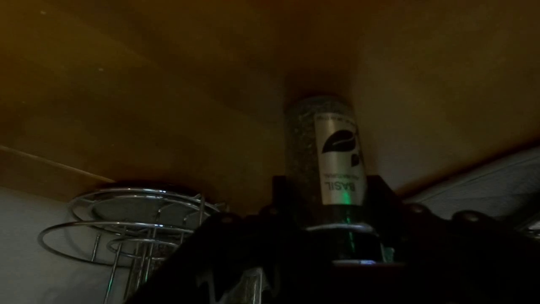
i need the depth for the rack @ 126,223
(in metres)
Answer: Looking through the camera, the rack @ 126,223 is about 0.307 metres away.
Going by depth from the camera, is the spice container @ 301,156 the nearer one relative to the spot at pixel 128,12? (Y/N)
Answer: N.
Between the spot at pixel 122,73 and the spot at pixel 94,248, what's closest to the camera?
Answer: Out of the spot at pixel 122,73 and the spot at pixel 94,248, closest to the camera is the spot at pixel 122,73.
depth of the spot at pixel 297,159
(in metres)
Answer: The spot at pixel 297,159 has a depth from the camera of 0.155 metres.
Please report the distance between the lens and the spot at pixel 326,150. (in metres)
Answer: The depth of the spot at pixel 326,150 is 0.149 metres.
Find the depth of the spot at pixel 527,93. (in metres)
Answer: From the lens, the spot at pixel 527,93 is about 0.167 metres away.
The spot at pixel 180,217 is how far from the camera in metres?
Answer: The distance between the lens and the spot at pixel 180,217 is 0.303 metres.
